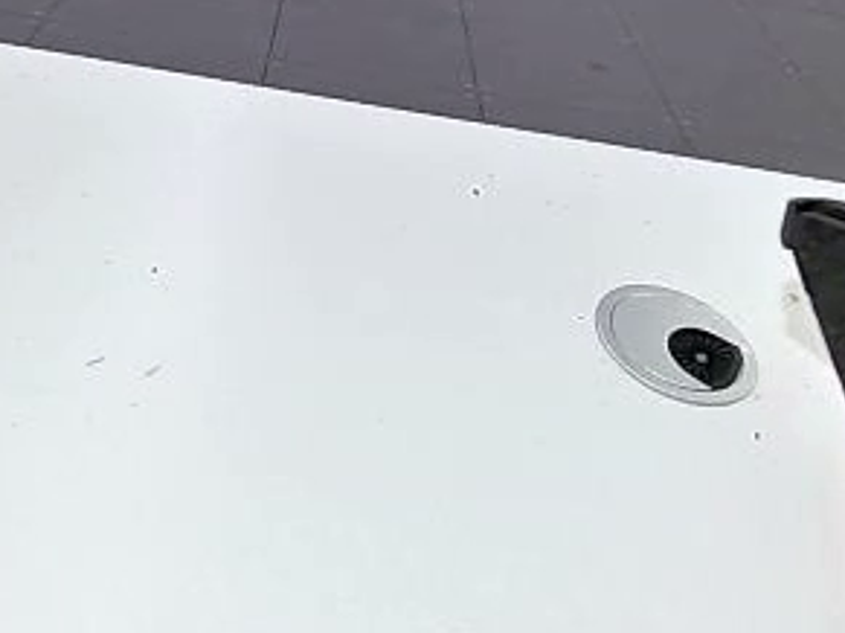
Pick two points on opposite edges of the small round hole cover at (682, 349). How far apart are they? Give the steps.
Real size ≈ 6.0 cm
Edge pixels: (605, 302), (751, 391)
Apparent size = sqrt((751 - 605)^2 + (391 - 302)^2) = 171 px
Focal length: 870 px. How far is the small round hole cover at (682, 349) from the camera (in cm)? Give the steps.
Distance from the camera = focal length * real size / apparent size = 870 * 6.0 / 171 = 30.5 cm
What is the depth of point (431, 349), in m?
0.30
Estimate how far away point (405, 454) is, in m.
0.26
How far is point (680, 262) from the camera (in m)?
0.37
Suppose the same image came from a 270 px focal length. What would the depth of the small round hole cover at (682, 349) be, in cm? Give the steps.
Distance from the camera = focal length * real size / apparent size = 270 * 6.0 / 171 = 9.5 cm
